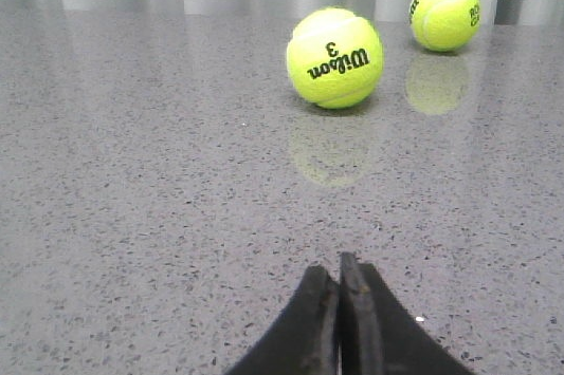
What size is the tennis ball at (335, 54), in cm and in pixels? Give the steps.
Actual span ≈ 6.6 cm
Edges: (312, 101), (356, 15)
Span in the image = √((356 − 312)² + (101 − 15)²) = 97 px
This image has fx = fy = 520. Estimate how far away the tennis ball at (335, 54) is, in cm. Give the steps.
Depth = focal length × actual span / span in the image = 520 × 6.6 / 97 = 35.4 cm
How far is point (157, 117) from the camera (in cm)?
35.8
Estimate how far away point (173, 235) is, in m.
0.239
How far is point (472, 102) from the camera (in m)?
0.394
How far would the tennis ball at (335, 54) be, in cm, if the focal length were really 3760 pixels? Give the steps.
Depth = focal length × actual span / span in the image = 3760 × 6.6 / 97 = 255.8 cm
